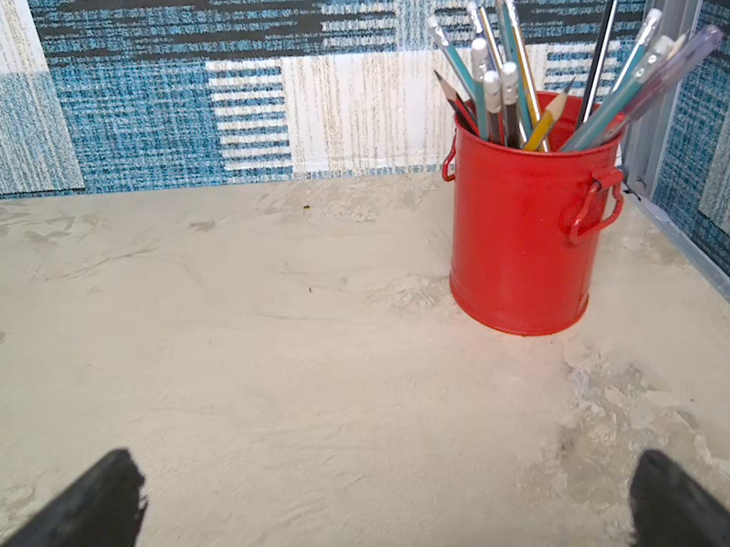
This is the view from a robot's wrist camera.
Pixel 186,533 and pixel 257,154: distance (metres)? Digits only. 0.347
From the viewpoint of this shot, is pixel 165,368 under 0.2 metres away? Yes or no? no
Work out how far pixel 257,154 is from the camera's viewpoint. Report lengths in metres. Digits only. 0.504
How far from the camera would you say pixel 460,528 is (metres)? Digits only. 0.230
